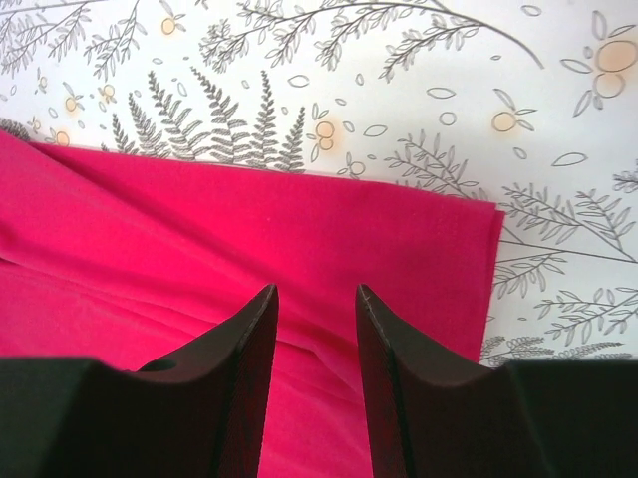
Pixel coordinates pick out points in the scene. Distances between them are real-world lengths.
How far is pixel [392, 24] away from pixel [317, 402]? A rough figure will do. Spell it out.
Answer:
nineteen centimetres
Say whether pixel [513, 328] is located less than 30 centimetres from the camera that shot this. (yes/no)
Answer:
yes
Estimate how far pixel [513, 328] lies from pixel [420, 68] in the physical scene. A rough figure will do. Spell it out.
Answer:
twelve centimetres
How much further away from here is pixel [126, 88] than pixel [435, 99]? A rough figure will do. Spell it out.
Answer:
six centimetres
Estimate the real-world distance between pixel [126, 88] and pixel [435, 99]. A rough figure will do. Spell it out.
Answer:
seventeen centimetres
